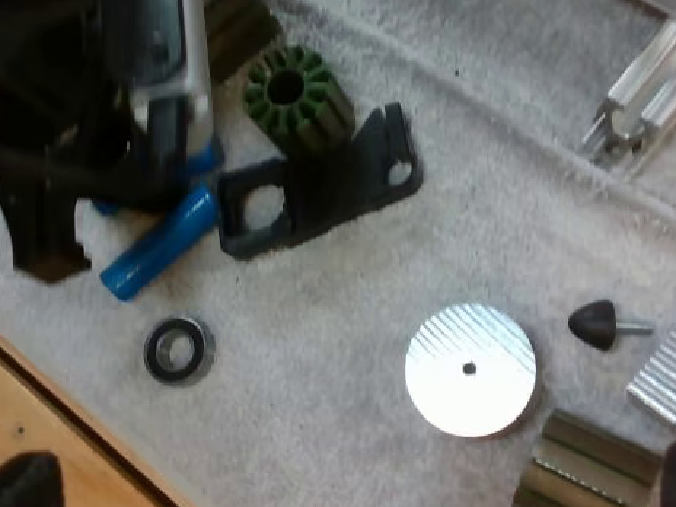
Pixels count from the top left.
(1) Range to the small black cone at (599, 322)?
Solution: The picture puts the small black cone at (599, 322) at a depth of 33.8 cm.
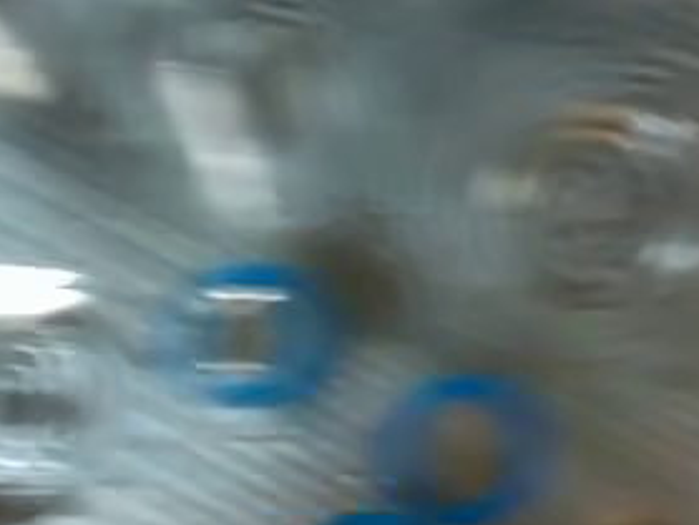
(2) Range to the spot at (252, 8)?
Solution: The picture puts the spot at (252, 8) at a depth of 24.3 cm.
